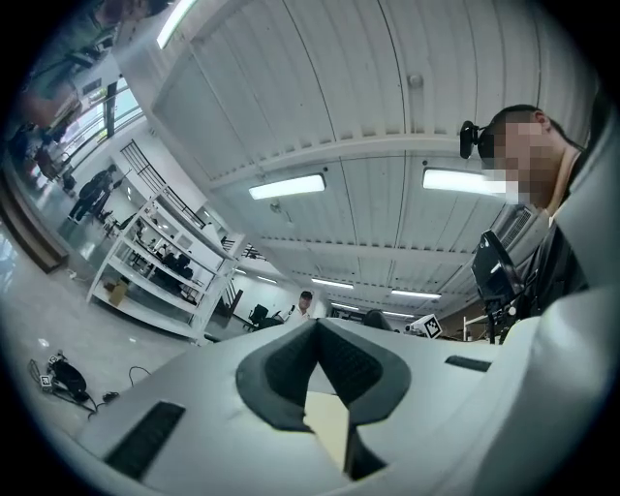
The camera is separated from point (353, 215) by 227 centimetres.
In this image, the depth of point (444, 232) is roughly 185 centimetres.
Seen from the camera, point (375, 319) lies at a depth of 36 centimetres.
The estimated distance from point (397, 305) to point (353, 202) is 523 centimetres.
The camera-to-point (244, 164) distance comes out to 202 centimetres.
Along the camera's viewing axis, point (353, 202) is 207 centimetres out.
